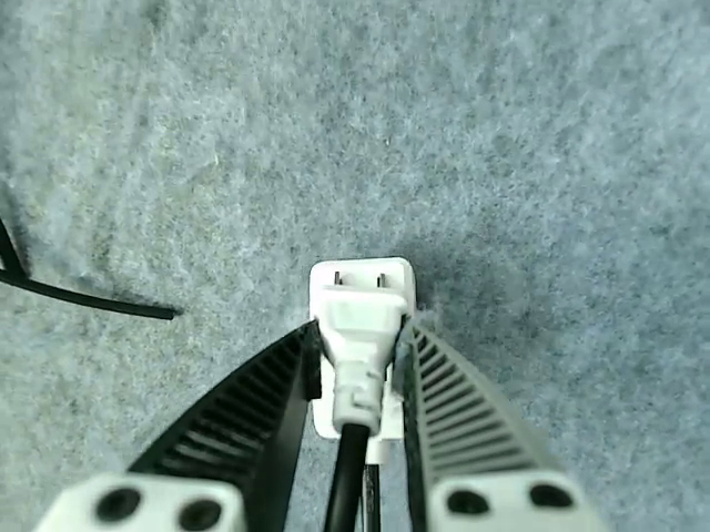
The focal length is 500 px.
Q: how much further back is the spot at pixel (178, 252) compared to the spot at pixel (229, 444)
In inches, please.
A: It's 2.9 in deeper.
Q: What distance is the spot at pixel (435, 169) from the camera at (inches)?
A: Its depth is about 5.7 in.
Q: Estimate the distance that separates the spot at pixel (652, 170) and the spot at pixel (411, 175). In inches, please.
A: Somewhere around 2.6 in.
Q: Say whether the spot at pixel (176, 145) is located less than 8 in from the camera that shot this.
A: Yes
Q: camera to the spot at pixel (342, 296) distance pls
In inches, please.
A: Depth: 5.1 in.
